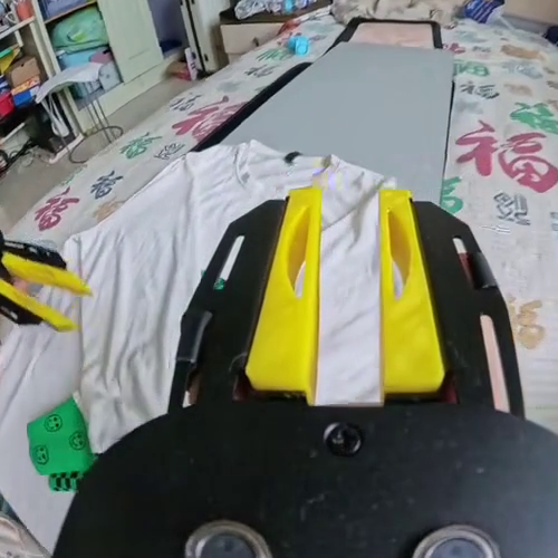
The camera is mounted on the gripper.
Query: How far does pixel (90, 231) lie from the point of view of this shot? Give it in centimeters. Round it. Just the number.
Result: 59
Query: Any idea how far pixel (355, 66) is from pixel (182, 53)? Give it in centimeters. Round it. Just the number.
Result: 251
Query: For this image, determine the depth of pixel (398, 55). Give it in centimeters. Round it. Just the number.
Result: 91
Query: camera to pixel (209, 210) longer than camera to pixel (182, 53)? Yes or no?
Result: No.
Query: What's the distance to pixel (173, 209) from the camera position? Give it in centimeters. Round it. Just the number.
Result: 58
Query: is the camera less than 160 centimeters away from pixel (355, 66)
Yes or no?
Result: Yes.
